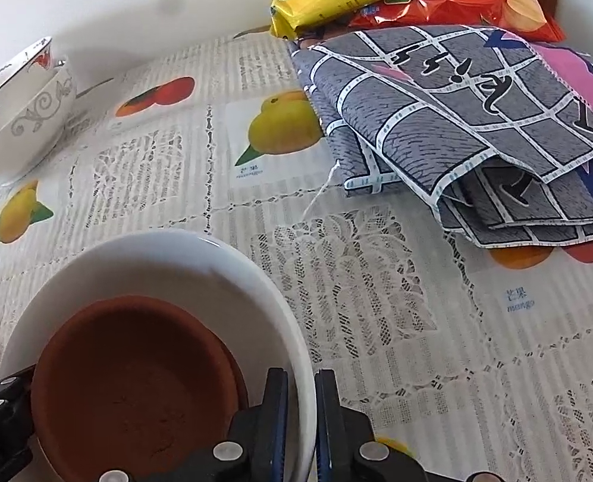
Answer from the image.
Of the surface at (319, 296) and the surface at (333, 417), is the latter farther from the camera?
No
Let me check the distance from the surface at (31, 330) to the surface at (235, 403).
0.087 meters
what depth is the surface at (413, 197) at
0.192 meters
